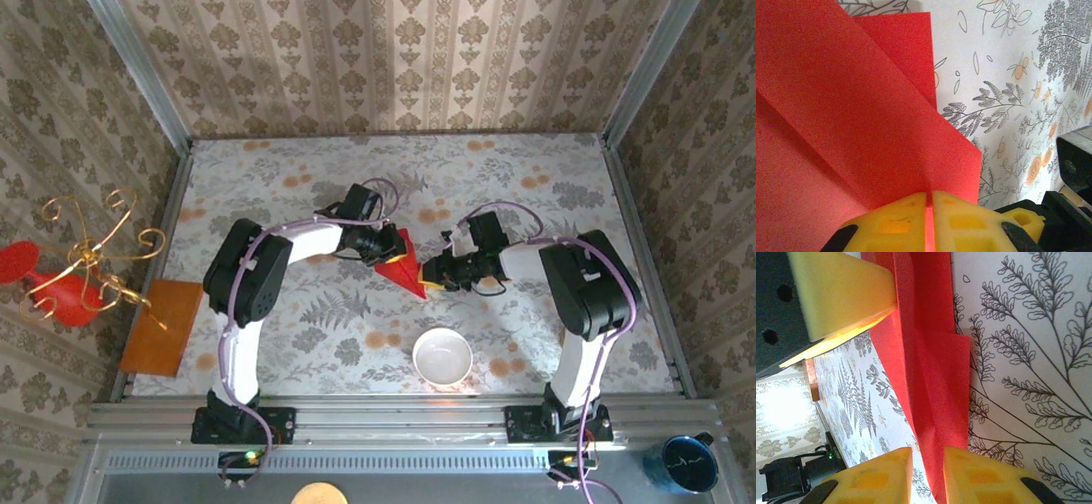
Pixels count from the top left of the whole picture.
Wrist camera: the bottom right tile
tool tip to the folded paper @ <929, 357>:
46 mm
